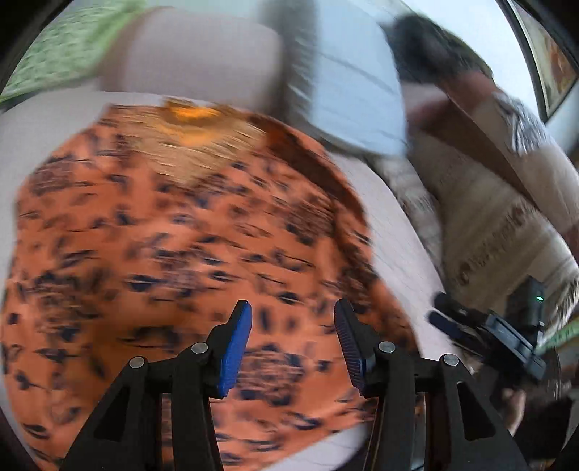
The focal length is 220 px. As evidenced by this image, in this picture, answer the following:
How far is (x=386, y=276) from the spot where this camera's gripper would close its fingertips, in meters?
0.279

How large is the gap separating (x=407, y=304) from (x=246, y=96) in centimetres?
57.9

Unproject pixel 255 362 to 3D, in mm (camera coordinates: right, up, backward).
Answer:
(-36, -115, -188)

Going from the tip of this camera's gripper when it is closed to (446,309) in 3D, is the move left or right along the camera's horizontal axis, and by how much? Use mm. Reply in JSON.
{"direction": "right", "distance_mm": 147}

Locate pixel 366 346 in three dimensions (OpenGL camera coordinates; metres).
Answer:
(0.028, -0.041, -0.076)

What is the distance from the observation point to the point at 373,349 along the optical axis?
75 millimetres

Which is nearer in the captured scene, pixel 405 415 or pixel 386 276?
pixel 405 415

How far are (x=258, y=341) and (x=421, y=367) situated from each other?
16.5 centimetres

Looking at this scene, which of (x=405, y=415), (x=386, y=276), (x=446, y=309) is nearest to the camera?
(x=405, y=415)

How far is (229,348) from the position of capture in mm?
73

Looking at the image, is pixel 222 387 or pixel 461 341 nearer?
pixel 222 387

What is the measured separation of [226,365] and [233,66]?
599 millimetres

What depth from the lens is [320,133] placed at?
1.432ft

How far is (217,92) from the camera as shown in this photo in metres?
0.437

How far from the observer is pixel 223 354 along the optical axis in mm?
69

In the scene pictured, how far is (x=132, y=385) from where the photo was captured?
0.045 meters

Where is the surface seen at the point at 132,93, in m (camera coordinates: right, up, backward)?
(-0.394, 0.364, -0.348)

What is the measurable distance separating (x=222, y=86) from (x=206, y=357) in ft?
1.881

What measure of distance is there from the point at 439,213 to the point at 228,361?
646 mm

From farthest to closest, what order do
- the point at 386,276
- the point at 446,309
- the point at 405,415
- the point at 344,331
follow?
the point at 386,276
the point at 446,309
the point at 344,331
the point at 405,415

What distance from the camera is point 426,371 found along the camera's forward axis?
0.061 m

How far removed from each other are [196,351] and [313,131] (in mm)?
457

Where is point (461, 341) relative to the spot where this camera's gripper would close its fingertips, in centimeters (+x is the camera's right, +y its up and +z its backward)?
(21.3, -9.1, -6.9)

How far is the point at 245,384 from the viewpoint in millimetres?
174

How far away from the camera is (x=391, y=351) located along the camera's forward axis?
0.071 m

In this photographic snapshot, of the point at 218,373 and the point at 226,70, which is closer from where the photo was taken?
the point at 218,373

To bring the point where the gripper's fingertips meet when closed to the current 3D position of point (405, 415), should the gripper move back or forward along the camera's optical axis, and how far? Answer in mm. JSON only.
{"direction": "back", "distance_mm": 89}
